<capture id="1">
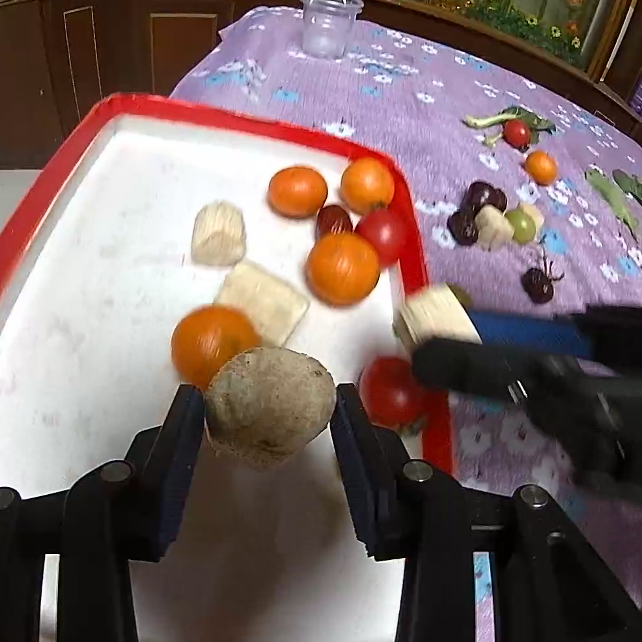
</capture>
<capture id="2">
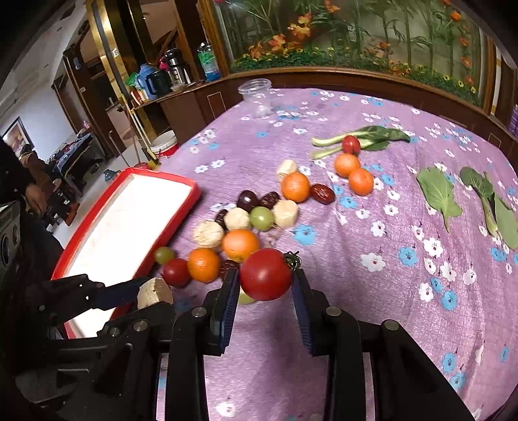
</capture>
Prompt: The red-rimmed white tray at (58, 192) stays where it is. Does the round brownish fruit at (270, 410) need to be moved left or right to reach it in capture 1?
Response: left

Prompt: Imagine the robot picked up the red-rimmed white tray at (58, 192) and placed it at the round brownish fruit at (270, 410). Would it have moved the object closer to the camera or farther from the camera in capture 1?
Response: closer

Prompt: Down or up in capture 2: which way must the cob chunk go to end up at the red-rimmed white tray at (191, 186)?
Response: up

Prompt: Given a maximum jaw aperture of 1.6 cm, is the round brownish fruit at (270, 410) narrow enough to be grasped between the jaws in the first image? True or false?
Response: false

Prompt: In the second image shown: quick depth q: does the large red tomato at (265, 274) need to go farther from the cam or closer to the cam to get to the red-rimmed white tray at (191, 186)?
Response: farther

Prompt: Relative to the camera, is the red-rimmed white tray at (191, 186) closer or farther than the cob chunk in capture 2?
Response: farther

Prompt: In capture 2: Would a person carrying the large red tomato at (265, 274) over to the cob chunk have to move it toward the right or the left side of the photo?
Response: left

